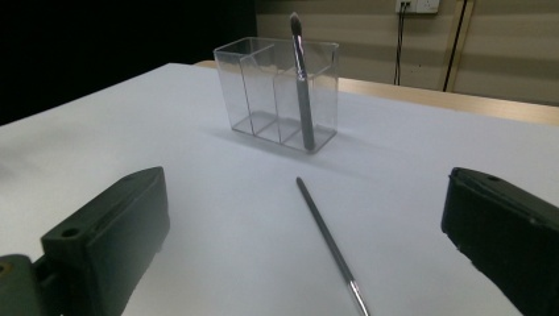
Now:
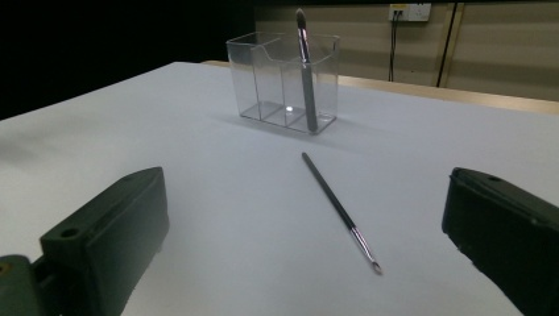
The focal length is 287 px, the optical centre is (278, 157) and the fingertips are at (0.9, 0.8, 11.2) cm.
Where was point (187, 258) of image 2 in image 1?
out of view
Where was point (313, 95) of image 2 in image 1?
[309, 111]
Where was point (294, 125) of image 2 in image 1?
[290, 142]
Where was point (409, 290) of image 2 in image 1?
out of view
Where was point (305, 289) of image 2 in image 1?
out of view
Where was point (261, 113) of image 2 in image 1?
[254, 127]
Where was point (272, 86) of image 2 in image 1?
[264, 99]
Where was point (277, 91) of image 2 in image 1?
[270, 104]
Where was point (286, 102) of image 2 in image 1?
[280, 116]
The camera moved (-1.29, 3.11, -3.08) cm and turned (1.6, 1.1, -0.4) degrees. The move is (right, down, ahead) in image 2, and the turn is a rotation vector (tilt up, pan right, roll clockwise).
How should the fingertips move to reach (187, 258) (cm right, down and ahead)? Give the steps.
In image 1: out of view, so can't triangulate
Depth ≈ 20.7 cm
Right of the camera = (x − centre x) × depth / focal length = (187 − 278) × 20.7 / 287 = -6.6 cm
Down from the camera = (y − centre y) × depth / focal length = (258 − 157) × 20.7 / 287 = 7.3 cm
From the fingertips = (right, down, depth) − fingertips = (-6.6, 7.3, 20.7) − (0.9, 0.8, 11.2) = (-7.5, 6.5, 9.5) cm
Between the fingers? no
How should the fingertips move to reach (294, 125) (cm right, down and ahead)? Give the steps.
In image 1: (290, 142)
Lens distortion: small
With the camera's turn undone = (290, 142) rotated by (-1.6, -1.1, 0.4) degrees = (285, 150)
Shift in y = 150 − 125 = 25 px
Pixels from centre = 150 − 157 = -7 px
Depth = (focal length × move down − pixels from centre × move ahead) / shift = (287 × 3.11 − (-7) × (-3.08)) / 25 = (892.57 − 21.56) / 25 = 871.01 / 25 = 34.8 cm
Right of the camera = (x − centre x) × depth / focal length = (294 − 278) × 34.8 / 287 = 1.9 cm
Down from the camera = (y − centre y) × depth / focal length = (125 − 157) × 34.8 / 287 = -3.9 cm
From the fingertips = (right, down, depth) − fingertips = (1.9, -3.9, 34.8) − (0.9, 0.8, 11.2) = (1.0, -4.7, 23.6) cm
Between the fingers? no
